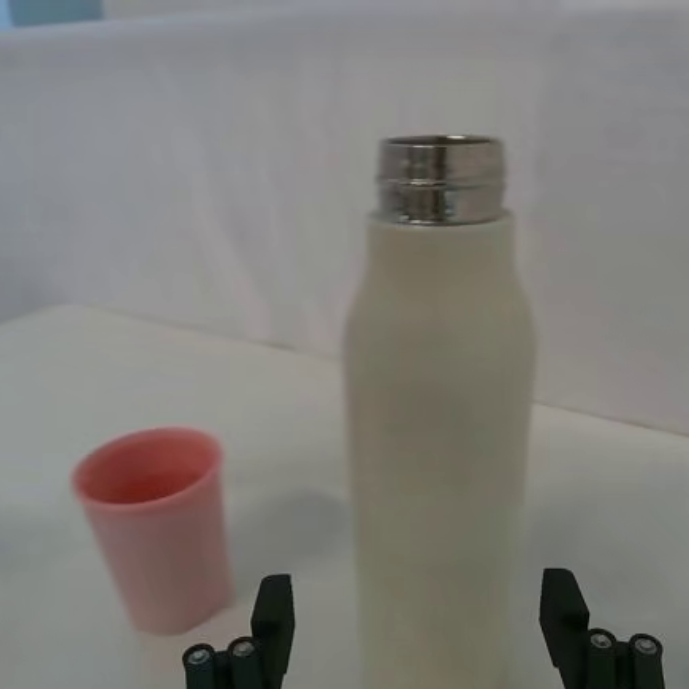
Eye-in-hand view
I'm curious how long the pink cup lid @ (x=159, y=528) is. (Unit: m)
Roughly 0.101 meters at its longest.

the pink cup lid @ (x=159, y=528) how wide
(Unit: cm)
It measures about 5.6 centimeters.

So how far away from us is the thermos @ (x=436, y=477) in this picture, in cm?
Depth: 19.6 centimeters.

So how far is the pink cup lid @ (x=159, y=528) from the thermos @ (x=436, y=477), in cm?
14.0 centimeters

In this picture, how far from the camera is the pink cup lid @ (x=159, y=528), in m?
Maybe 0.270 meters.

